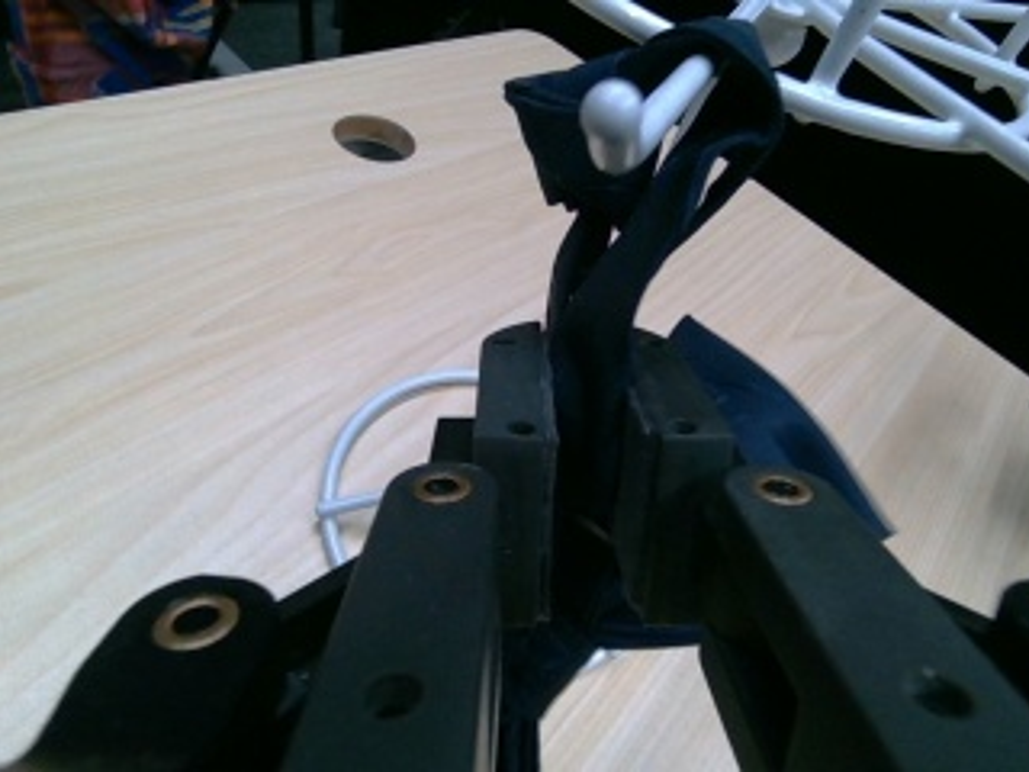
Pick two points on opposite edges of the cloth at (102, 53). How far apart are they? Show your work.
Physical span ~ 23.2 cm
Opposite edges: (11, 53), (207, 53)
Span in pixels = 207 - 11 = 196 px
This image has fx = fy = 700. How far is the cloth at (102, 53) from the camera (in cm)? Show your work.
Depth = focal length * physical span / span in pixels = 700 * 23.2 / 196 = 82.9 cm
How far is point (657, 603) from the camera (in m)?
0.086
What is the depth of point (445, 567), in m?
0.063
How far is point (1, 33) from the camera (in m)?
1.326
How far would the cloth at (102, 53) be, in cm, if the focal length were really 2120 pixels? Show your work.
Depth = focal length * physical span / span in pixels = 2120 * 23.2 / 196 = 250.9 cm
